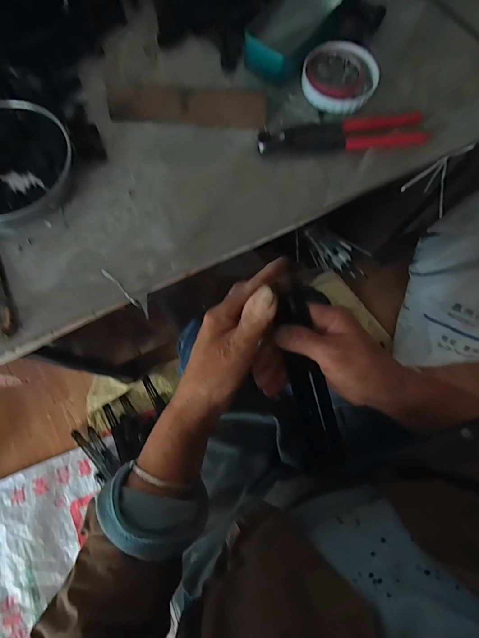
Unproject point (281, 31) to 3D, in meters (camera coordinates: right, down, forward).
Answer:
(0.052, -0.354, 0.422)

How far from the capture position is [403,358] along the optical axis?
1.153 m

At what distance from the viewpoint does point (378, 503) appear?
281 mm

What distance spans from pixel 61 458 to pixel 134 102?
3.354ft

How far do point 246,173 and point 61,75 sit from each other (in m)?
0.268

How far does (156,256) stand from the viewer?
365 mm

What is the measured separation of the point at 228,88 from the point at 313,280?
0.851 meters

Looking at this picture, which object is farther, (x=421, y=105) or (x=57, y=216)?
(x=421, y=105)

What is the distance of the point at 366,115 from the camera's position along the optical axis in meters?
0.422

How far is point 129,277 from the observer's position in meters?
0.359

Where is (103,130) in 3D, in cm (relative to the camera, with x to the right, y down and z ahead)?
(-15.8, -21.9, 40.0)

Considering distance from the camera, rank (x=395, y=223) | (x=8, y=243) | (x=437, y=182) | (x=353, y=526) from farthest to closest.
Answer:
(x=395, y=223) > (x=437, y=182) > (x=8, y=243) > (x=353, y=526)

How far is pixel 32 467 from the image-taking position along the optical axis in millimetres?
1033

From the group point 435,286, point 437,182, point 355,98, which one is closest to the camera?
point 355,98

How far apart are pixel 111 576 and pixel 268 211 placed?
0.358 m

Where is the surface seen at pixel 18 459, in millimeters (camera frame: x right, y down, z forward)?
(-679, 432, 1055)

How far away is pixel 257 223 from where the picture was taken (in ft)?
1.267

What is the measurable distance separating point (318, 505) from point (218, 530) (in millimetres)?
182

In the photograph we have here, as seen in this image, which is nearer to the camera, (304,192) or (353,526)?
(353,526)

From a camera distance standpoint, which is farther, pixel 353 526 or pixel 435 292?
pixel 435 292

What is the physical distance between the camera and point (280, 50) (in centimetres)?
38.6

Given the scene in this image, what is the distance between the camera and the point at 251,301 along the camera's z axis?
276 mm

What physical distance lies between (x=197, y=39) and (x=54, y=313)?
38.4 cm
